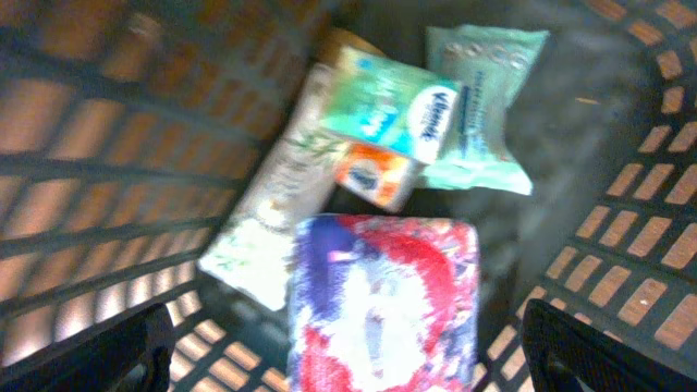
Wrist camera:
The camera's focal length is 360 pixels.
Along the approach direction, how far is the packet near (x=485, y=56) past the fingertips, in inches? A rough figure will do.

7

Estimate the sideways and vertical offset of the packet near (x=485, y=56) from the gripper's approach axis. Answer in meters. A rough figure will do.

0.09 right / 0.05 up

